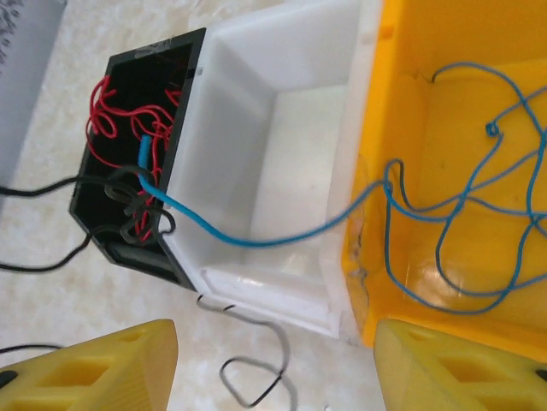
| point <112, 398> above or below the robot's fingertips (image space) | below |
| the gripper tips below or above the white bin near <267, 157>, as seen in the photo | below |
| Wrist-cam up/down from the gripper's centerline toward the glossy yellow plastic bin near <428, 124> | up |
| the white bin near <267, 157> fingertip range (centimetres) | 19 |
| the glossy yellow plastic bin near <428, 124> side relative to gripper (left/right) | right |
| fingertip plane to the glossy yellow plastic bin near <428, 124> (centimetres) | 14 |
